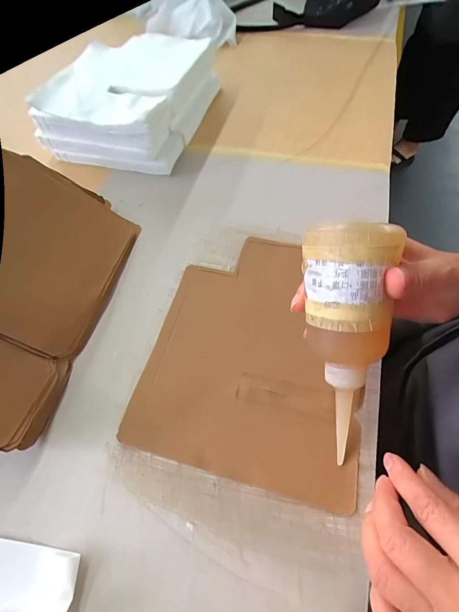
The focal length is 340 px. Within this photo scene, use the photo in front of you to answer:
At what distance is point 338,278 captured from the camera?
0.704 feet

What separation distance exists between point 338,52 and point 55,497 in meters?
0.794

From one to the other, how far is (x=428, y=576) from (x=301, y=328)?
0.621 ft

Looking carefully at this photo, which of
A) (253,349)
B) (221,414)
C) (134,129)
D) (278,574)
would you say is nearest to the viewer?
(278,574)

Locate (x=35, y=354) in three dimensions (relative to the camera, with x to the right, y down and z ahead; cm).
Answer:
(-17.4, 4.3, 30.3)

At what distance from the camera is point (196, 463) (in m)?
0.273

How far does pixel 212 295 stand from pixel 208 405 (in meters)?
0.113

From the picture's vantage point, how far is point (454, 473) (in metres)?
0.262

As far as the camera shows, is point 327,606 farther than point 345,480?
No

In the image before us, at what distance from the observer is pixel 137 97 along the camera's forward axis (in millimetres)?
423

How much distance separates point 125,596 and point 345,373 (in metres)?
0.217

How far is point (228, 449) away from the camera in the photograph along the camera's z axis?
0.909 ft

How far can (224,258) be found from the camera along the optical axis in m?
0.378

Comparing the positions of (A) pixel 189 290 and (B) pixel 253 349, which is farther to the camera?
(A) pixel 189 290

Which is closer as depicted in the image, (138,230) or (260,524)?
(260,524)

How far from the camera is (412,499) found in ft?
0.688

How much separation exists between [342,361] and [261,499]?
0.405ft

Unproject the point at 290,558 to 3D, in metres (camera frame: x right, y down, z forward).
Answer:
(0.043, 0.178, 0.238)

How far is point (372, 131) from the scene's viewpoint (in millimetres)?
854

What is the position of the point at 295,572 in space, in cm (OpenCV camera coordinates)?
(4.6, 18.5, 23.5)

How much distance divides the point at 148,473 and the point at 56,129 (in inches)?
16.95

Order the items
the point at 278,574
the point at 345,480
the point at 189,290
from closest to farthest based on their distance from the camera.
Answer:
the point at 278,574, the point at 345,480, the point at 189,290

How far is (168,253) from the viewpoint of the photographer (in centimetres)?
38.7
